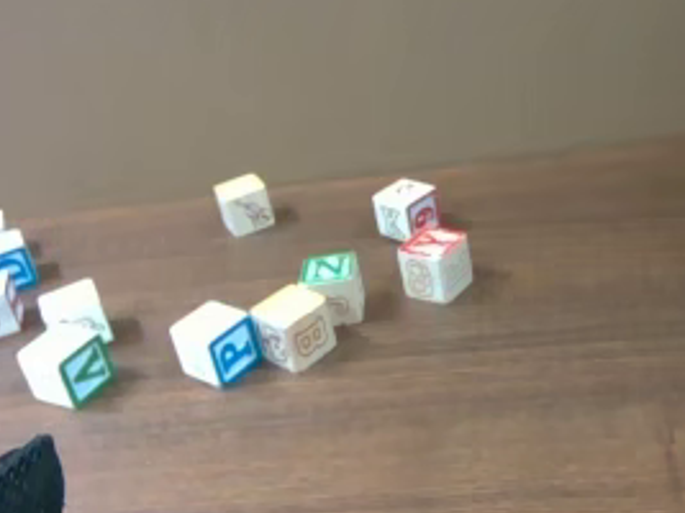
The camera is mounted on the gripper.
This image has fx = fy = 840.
In the actual world, the green-faced cube @ 332,275 is how far from the pale wooden cube @ 211,337? I need it in mm.
Answer: 71
Is the breadth of the pale wooden cube @ 211,337 smaller than 20 mm? Reply YES or NO.
Answer: NO
